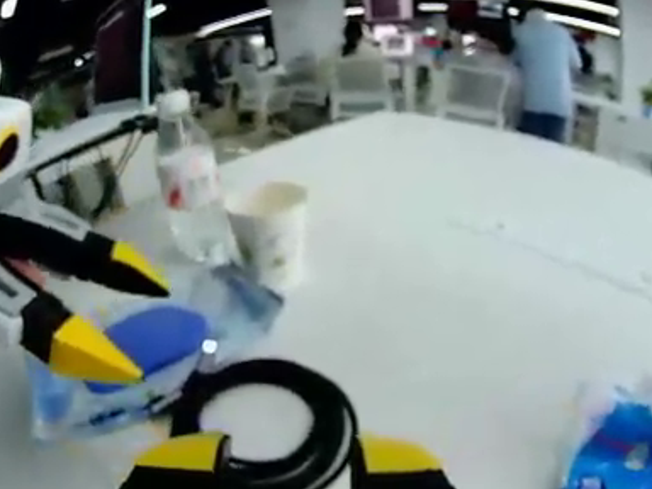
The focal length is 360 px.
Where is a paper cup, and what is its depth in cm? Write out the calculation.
Pixel: (275, 233)
Edges: (235, 236), (303, 236)
Apparent size = 303 - 235 = 68 px
Real size ≈ 5.4 cm
Distance from the camera = focal length * real size / apparent size = 360 * 5.4 / 68 = 28.6 cm
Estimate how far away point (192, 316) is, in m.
0.290
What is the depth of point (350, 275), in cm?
32.5
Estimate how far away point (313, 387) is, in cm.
22.4
